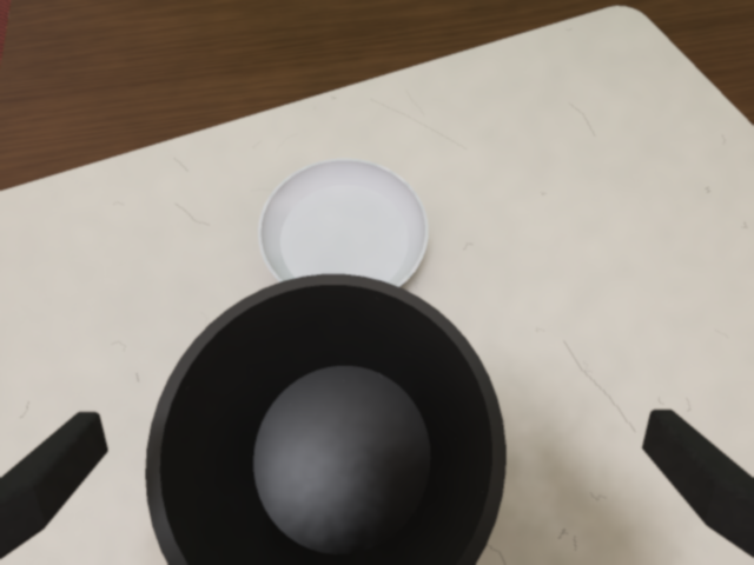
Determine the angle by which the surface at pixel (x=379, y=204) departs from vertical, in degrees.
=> about 90 deg
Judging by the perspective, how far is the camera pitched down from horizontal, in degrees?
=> about 66 deg
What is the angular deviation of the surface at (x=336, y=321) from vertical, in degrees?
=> about 5 deg
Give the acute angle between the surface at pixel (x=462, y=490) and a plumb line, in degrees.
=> about 5 deg
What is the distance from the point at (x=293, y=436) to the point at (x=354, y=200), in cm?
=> about 11.4 centimetres
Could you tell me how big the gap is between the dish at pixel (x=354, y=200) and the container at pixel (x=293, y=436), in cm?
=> about 1.9 centimetres
